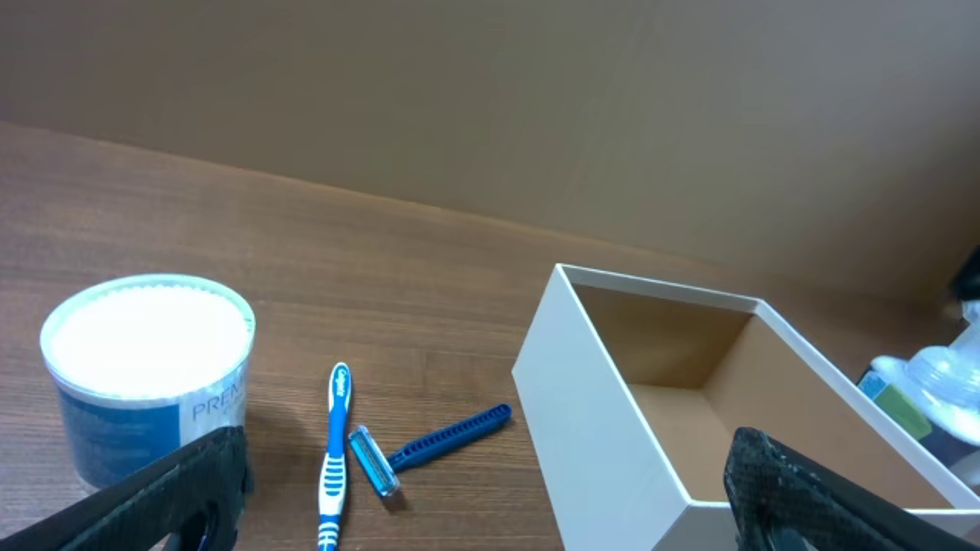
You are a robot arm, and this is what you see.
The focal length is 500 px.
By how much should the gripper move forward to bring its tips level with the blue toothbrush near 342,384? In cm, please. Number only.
18.4
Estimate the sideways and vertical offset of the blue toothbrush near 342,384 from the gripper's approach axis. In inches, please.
3.8 left, then 5.1 down
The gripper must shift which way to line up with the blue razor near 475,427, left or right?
left
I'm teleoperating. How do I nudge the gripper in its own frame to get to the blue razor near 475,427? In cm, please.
1.1 left, then 15.5 down, then 17.3 forward
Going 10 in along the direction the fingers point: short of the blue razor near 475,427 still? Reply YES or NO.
NO
